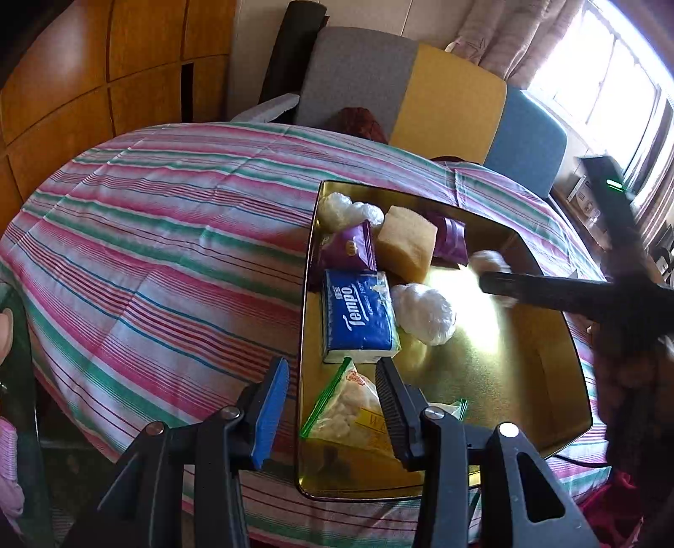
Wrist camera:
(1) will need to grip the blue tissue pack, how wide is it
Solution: 2.1 inches.
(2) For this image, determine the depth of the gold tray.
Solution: 8.6 inches.
